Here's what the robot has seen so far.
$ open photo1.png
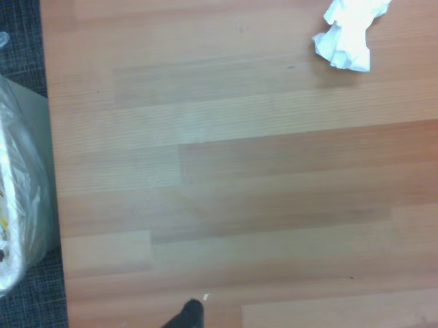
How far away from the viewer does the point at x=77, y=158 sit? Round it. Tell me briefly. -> 43 centimeters or so.
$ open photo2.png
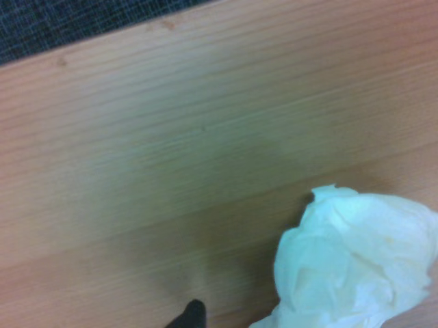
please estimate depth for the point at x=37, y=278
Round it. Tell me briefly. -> It's roughly 13 centimeters from the lens.
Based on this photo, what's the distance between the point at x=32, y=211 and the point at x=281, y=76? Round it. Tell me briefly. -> I get 8 centimeters.
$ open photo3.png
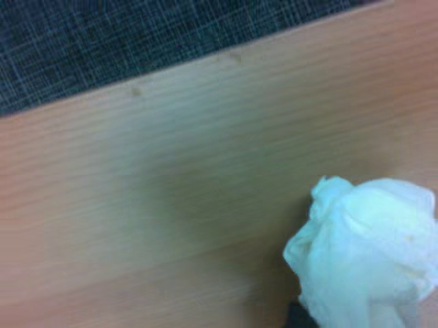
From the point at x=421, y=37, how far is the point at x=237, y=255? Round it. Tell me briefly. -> Around 8 centimeters.
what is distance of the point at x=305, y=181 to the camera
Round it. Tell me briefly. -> The point at x=305, y=181 sits about 12 centimeters away.
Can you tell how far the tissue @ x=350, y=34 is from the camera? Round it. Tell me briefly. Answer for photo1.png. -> Close to 40 centimeters.
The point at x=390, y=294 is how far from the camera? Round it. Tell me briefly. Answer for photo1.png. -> It's 42 centimeters away.
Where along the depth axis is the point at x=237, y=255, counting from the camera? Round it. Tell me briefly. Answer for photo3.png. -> Somewhere near 13 centimeters.
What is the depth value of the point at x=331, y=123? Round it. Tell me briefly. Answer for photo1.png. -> The camera is 43 centimeters from the point at x=331, y=123.
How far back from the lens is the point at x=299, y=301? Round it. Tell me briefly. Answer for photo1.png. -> Estimated at 42 centimeters.
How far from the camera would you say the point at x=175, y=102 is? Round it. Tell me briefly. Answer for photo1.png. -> That's 43 centimeters.
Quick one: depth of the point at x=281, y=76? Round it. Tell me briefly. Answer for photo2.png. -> That's 12 centimeters.
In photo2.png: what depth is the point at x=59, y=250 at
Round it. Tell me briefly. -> The camera is 12 centimeters from the point at x=59, y=250.
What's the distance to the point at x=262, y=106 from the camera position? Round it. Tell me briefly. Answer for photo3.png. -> 12 centimeters from the camera.
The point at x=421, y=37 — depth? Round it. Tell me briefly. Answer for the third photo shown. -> About 12 centimeters from the camera.
